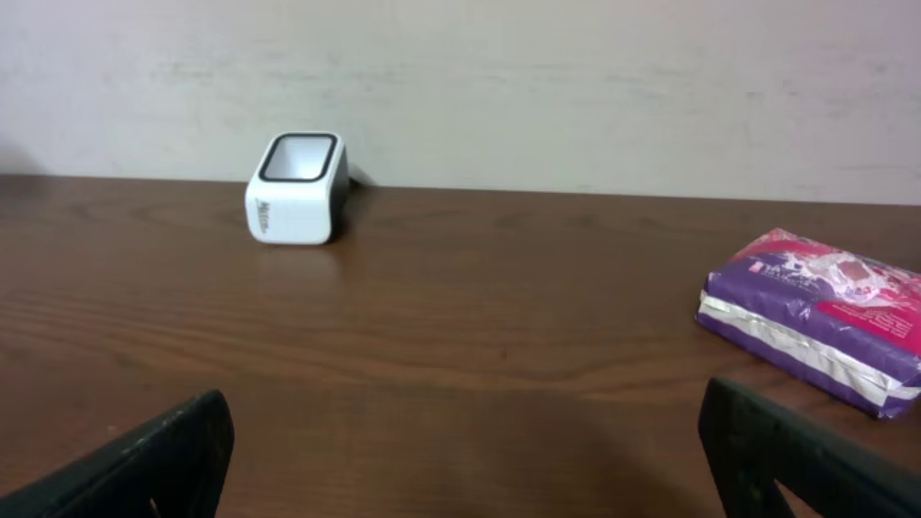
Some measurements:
how far is the purple-and-red package at (813, 307) in front of gripper along the direction its pointing
Roughly is fine. Use a full sentence.
=> Moving straight along its axis, the tool tip reaches the level of the purple-and-red package at (813, 307) after 0.20 m.
left or right for the purple-and-red package at (813, 307)
Use a full sentence.
=> Aligning the TCP with the purple-and-red package at (813, 307) requires a shift to the right.
